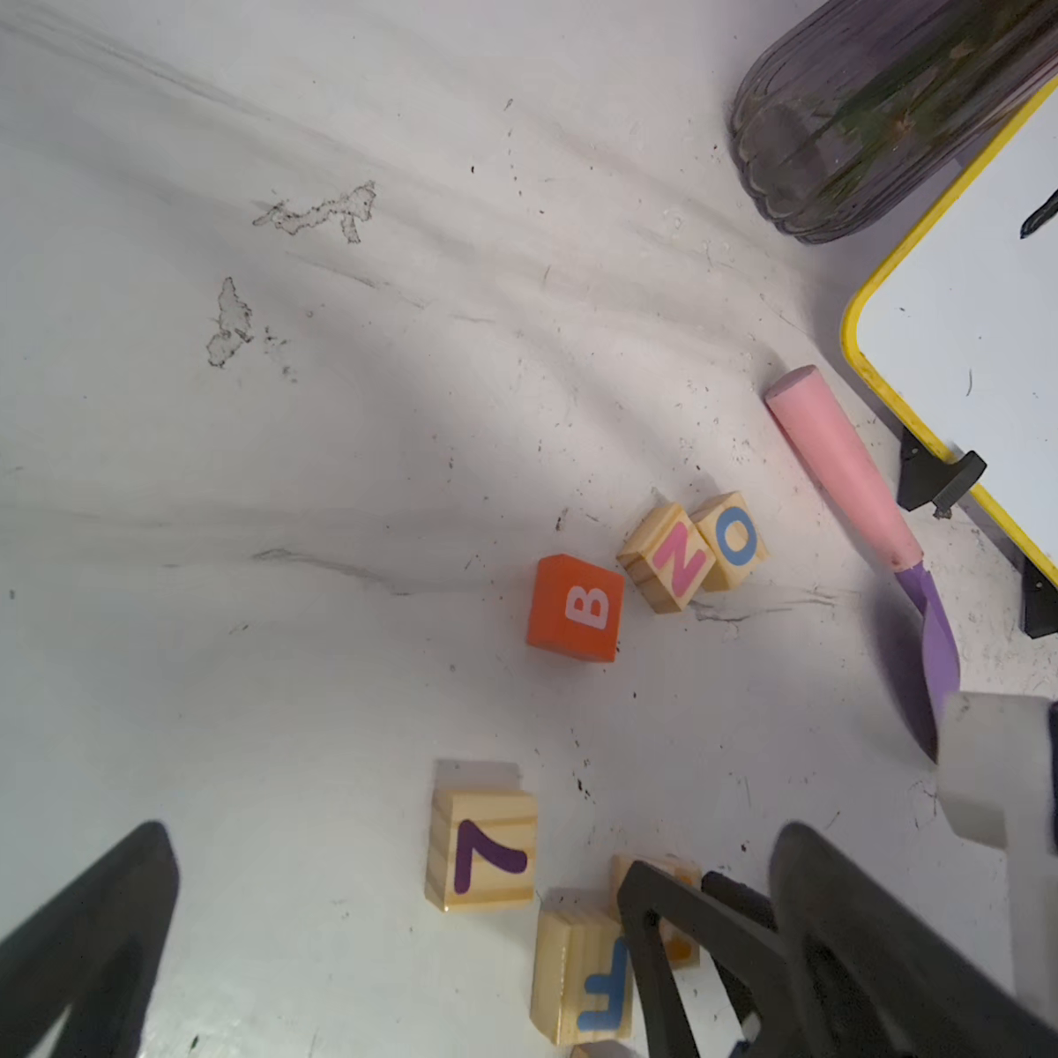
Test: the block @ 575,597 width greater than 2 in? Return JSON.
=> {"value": false}
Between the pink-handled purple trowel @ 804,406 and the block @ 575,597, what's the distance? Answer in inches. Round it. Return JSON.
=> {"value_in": 6}
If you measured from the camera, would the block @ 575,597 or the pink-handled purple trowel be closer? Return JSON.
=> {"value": "block"}
